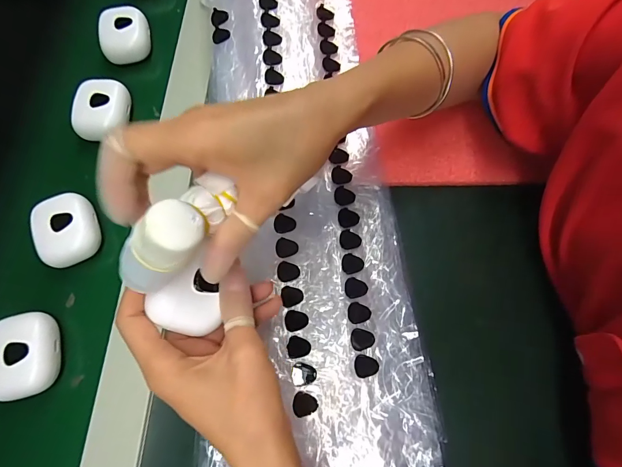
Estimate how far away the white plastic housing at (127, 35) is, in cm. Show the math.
Edges: (124, 5), (124, 65)
True span ≈ 6.0 cm
Span in pixels = 65 − 5 = 60 px
Focal length ≈ 370 px
Depth = focal length × true span / span in pixels = 370 × 6.0 / 60 = 37.0 cm
